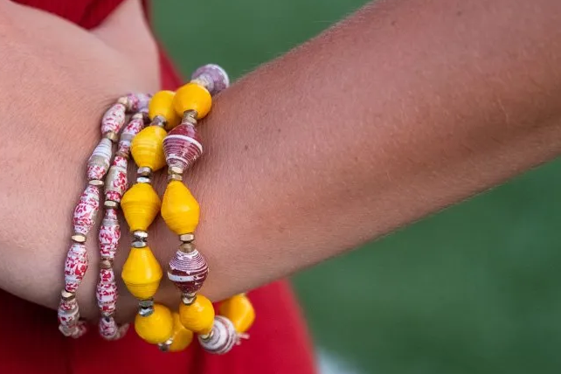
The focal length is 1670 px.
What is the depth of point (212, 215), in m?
0.456
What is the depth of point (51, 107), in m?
0.467
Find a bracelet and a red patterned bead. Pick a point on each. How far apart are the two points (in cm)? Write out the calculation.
Bracelet: pixel (87, 215), depth ≈ 45.4 cm
Red patterned bead: pixel (109, 234), depth ≈ 45.5 cm
Gap in the image plane ≈ 0.8 cm
Depth gap = 45.5 − 45.4 = 0.1 cm
Straight-line distance = √(gap in the image plane² + depth gap²) = √(0.8² + 0.1²) = 0.8 cm
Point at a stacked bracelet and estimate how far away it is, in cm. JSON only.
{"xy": [141, 213], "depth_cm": 45.5}
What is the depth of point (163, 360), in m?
0.505
